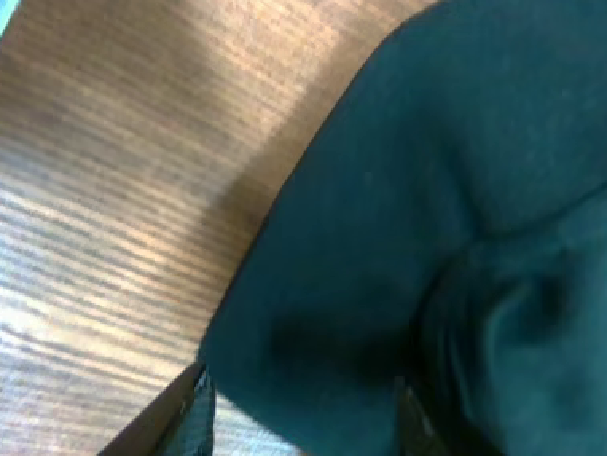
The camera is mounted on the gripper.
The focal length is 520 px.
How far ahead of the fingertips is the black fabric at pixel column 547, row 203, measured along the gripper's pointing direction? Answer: 70 mm
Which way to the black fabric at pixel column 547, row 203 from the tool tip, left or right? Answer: right
